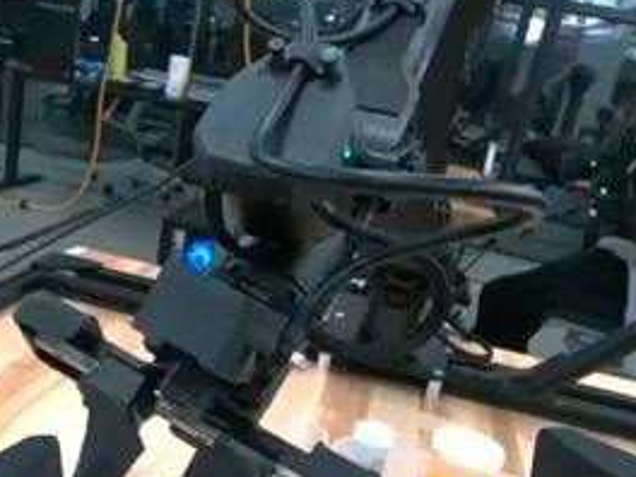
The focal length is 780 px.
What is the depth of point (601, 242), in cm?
211.2
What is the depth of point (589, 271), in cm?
216.3
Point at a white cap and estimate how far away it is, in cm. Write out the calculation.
Pixel: (463, 444)
Edges: (431, 439), (503, 459)
Size in the image = √((503 - 431)² + (459 - 439)²) = 75 px
Real size ≈ 4.7 cm
Depth = focal length × real size / size in the image = 780 × 4.7 / 75 = 48.9 cm
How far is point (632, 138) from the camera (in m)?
2.038
